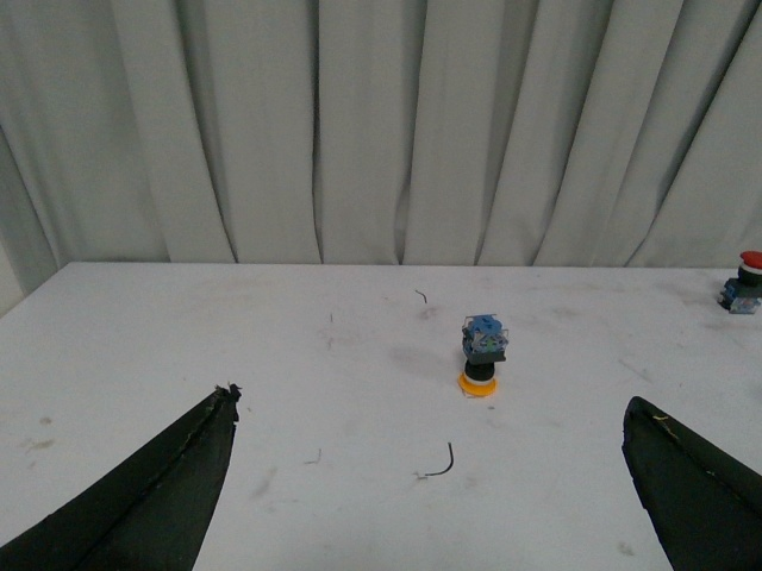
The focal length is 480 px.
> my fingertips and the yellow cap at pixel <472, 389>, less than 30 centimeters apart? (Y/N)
N
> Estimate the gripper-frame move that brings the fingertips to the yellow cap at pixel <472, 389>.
8.1 centimeters right; 24.7 centimeters down; 27.9 centimeters forward
